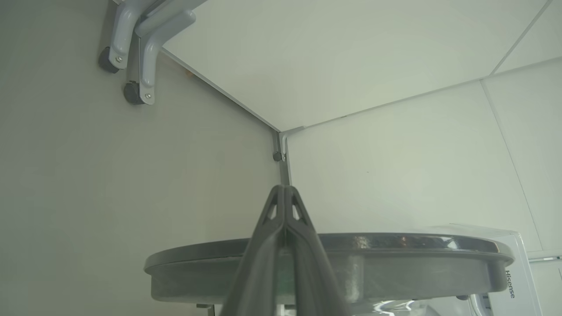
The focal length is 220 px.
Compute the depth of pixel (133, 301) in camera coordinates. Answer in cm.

45.3 centimeters

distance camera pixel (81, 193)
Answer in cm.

42.5 centimeters

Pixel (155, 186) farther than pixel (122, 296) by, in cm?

14.2 centimeters

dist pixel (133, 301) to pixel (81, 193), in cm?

25.5 centimeters

